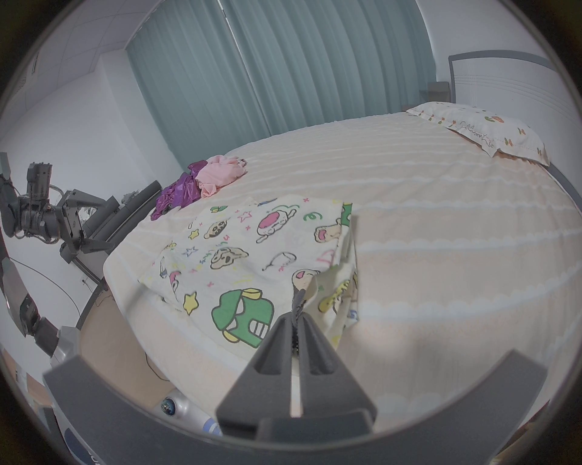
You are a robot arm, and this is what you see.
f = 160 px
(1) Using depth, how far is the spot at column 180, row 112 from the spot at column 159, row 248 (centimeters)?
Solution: The straight-line distance between the spot at column 180, row 112 and the spot at column 159, row 248 is 215.6 cm.
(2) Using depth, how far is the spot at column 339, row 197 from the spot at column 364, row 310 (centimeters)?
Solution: The straight-line distance between the spot at column 339, row 197 and the spot at column 364, row 310 is 18.6 cm.
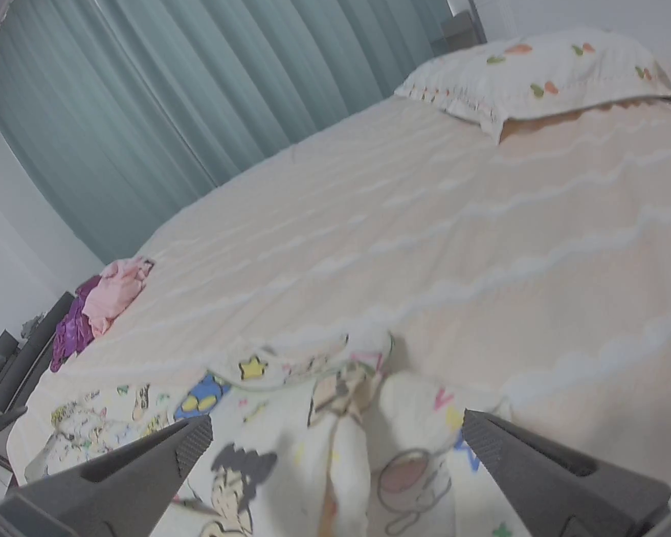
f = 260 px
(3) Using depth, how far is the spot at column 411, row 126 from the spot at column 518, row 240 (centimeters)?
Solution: The straight-line distance between the spot at column 411, row 126 and the spot at column 518, row 240 is 43.3 cm.
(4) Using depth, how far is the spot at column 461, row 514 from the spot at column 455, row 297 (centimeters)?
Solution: The straight-line distance between the spot at column 461, row 514 and the spot at column 455, row 297 is 12.4 cm.
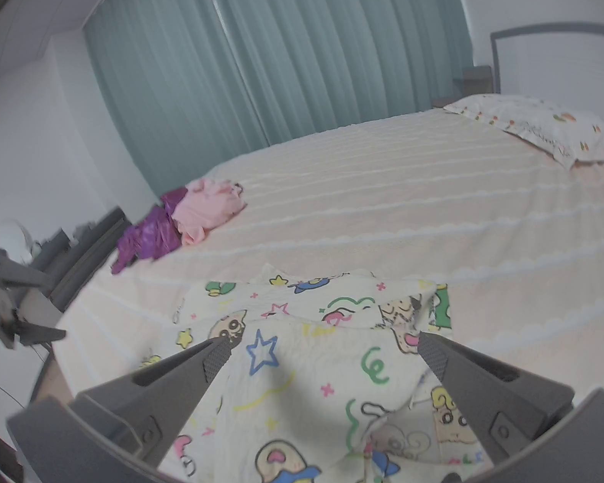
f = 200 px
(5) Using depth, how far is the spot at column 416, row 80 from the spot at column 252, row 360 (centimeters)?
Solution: The straight-line distance between the spot at column 416, row 80 and the spot at column 252, row 360 is 170.4 cm.
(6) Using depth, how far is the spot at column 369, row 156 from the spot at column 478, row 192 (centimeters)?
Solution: The straight-line distance between the spot at column 369, row 156 and the spot at column 478, row 192 is 31.9 cm.
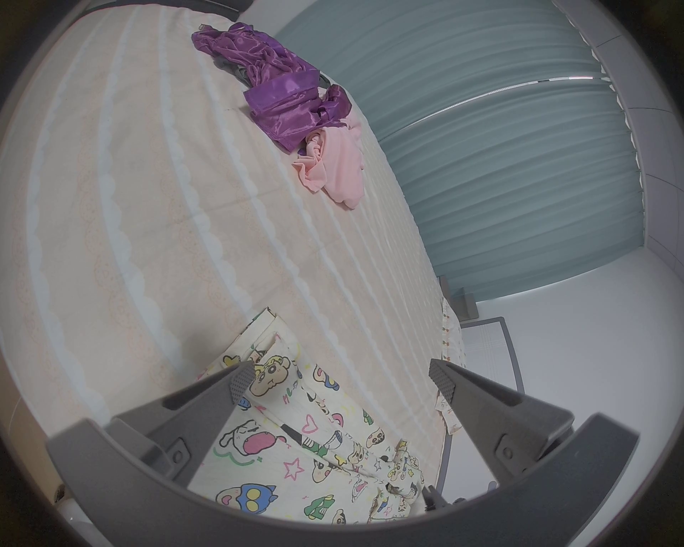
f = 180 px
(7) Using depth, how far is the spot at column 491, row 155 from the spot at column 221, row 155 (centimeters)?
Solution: The straight-line distance between the spot at column 491, row 155 and the spot at column 221, row 155 is 161.3 cm.
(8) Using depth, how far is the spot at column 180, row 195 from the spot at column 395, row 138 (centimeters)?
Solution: The straight-line distance between the spot at column 180, row 195 and the spot at column 395, row 138 is 151.6 cm.
